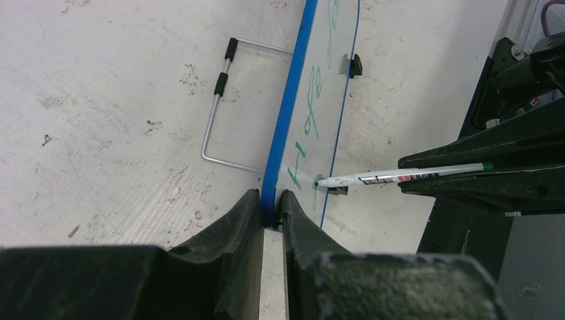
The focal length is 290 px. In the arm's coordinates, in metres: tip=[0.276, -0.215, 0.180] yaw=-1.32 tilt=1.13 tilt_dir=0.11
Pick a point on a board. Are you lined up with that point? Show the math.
Board: at (308, 120)
Where the gripper would land if lowered vertically: (271, 196)
Gap right in the image ~ 0.026 m
Gap up in the image ~ 0.048 m
Image right, in the arm's axes = (cos(yaw), sin(yaw)) = (cos(-1.32), sin(-1.32)) = (0.248, -0.969)
Image up, in the arm's axes = (-sin(yaw), cos(yaw)) = (0.969, 0.248)
Move = gap right * image right + gap up * image up = 0.026 * (0.248, -0.969) + 0.048 * (0.969, 0.248) = (0.053, -0.013) m
Target = tip + move = (0.276, -0.215) + (0.053, -0.013) = (0.329, -0.228) m
Length of the move = sqrt(0.053**2 + (-0.013)**2) = 0.055 m
Lined up (within 0.02 m)? 0.055 >= 0.02, so no
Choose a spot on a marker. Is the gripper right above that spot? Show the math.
Marker: at (403, 175)
Where the gripper would land if lowered vertically: (271, 196)
Gap right in the image ~ 0.115 m
Gap up in the image ~ 0.025 m
Image right, in the arm's axes = (cos(yaw), sin(yaw)) = (cos(-1.32), sin(-1.32)) = (0.248, -0.969)
Image up, in the arm's axes = (-sin(yaw), cos(yaw)) = (0.969, 0.248)
Move = gap right * image right + gap up * image up = 0.115 * (0.248, -0.969) + 0.025 * (0.969, 0.248) = (0.053, -0.105) m
Target = tip + move = (0.276, -0.215) + (0.053, -0.105) = (0.329, -0.320) m
Length of the move = sqrt(0.053**2 + (-0.105)**2) = 0.118 m
Lined up (within 0.02 m)? 0.118 >= 0.02, so no
